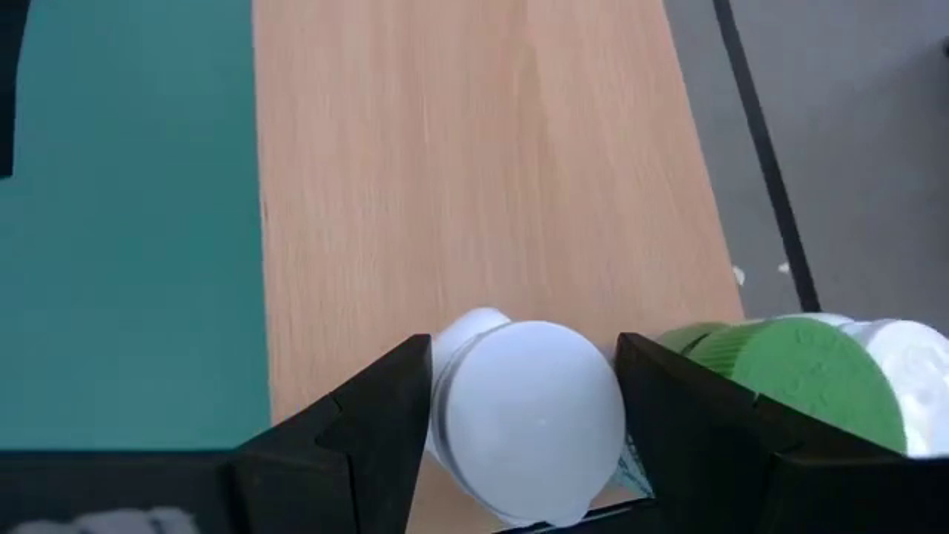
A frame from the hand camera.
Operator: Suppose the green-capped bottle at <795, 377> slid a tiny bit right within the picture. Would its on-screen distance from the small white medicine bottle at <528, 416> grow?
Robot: yes
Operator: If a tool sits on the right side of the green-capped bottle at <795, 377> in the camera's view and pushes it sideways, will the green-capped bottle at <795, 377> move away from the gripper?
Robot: no
